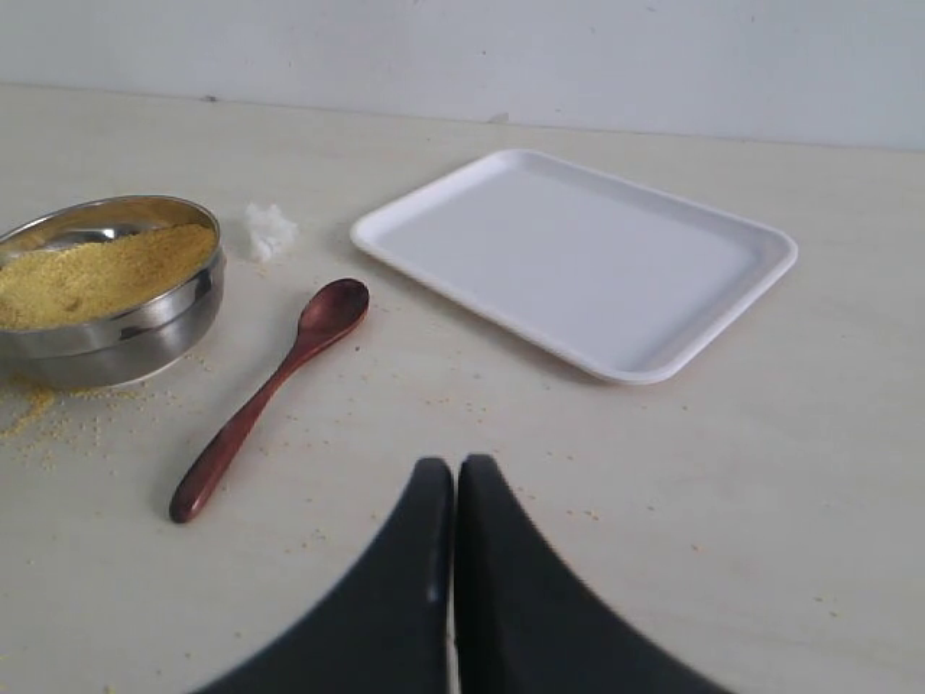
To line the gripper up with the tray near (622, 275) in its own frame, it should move 4.3 inches to the right and 2.6 inches down.
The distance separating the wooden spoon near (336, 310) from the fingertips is 13.0 inches.
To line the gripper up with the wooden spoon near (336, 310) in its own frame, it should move 2.8 inches to the left and 3.1 inches down.
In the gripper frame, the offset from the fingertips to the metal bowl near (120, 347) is 6.6 inches to the left, 2.7 inches down and 9.3 inches forward.
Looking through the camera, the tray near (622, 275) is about 18.2 inches away.
